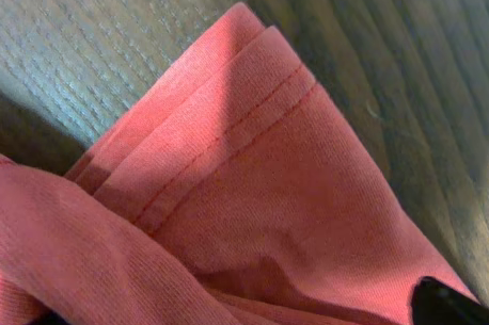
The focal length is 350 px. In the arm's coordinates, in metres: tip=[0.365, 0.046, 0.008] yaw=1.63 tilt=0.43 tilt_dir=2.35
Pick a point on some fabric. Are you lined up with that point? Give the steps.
Fabric: at (223, 247)
Spot straight below the gripper: (249, 272)
Offset right in the image ≈ -0.009 m
Offset up in the image ≈ 0.009 m
Image right, in the arm's axes = (cos(yaw), sin(yaw)) = (cos(1.63), sin(1.63)) = (-0.059, 0.998)
Image up, in the arm's axes = (-sin(yaw), cos(yaw)) = (-0.998, -0.059)
Move = offset right × image right + offset up × image up = -0.009 × (-0.059, 0.998) + 0.009 × (-0.998, -0.059) = (-0.008, -0.010) m
Goal = tip + move = (0.365, 0.046) + (-0.008, -0.010) = (0.357, 0.036) m
Length of the move = √((-0.008)² + (-0.010)²) = 0.013 m
Lined up (within 0.02 m)? 0.013 < 0.02, so yes
